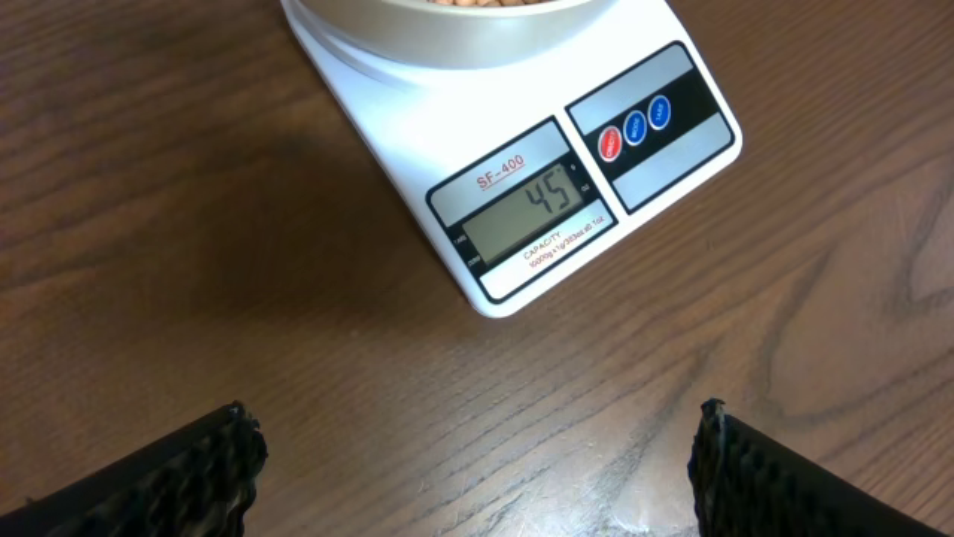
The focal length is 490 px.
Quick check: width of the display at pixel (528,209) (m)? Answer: About 0.02 metres.
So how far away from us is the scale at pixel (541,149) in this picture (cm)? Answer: About 21 centimetres.
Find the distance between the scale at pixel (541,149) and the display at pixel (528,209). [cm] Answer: About 3 centimetres.
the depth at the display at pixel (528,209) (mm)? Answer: About 206 millimetres.
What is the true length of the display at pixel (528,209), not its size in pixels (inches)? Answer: About 2 inches.
